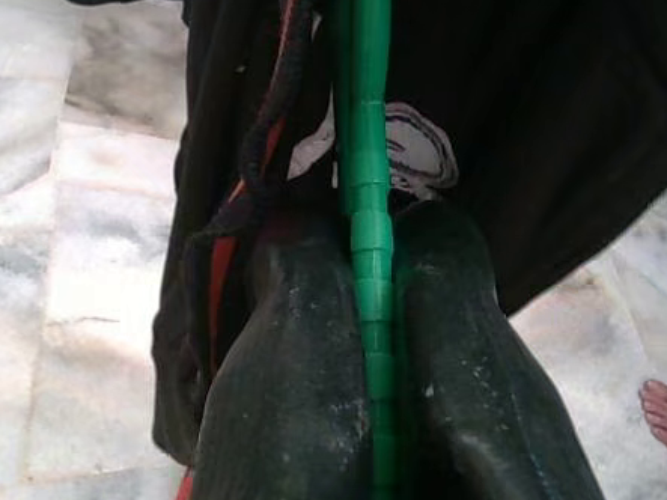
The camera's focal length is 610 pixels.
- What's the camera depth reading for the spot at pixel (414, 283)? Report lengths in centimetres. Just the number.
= 7
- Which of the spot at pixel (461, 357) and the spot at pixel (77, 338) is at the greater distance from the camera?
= spot at pixel (77, 338)
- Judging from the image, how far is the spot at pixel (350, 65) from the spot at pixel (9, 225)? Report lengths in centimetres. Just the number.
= 91
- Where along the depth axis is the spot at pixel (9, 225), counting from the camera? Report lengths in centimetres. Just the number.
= 86
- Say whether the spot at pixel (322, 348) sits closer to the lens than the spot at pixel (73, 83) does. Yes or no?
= Yes
